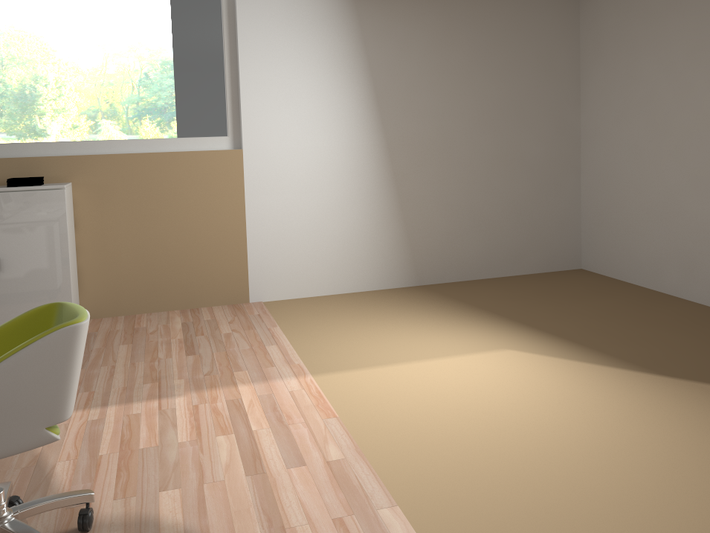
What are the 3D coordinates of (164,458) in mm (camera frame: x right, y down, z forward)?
(-833, 832, 2996)

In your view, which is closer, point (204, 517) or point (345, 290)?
point (204, 517)

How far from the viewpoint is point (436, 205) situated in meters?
5.99

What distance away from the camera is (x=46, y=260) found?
477cm

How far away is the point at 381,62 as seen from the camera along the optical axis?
220 inches

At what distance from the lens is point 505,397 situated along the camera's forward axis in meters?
3.52

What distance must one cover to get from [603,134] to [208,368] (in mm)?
4145

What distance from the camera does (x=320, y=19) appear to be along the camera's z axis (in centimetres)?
538

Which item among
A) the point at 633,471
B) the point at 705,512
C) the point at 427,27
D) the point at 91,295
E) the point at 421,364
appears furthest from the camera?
the point at 427,27

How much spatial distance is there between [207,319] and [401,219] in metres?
1.92

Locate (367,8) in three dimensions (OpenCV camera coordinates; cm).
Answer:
(11, -224, 548)

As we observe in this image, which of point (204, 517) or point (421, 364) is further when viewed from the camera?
point (421, 364)

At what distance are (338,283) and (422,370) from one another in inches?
80.0

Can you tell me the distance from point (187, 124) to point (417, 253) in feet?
7.64

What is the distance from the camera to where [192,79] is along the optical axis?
528 centimetres

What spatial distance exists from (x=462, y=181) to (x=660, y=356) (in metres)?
2.54

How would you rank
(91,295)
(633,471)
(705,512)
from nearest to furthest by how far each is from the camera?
(705,512) < (633,471) < (91,295)

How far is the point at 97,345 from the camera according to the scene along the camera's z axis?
462 centimetres

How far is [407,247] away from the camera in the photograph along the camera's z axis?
5983 mm

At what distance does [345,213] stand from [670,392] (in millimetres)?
3043

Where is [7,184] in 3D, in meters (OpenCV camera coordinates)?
(-2.52, -0.59, 4.70)

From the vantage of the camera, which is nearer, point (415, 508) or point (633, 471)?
point (415, 508)

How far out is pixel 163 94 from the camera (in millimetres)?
5238
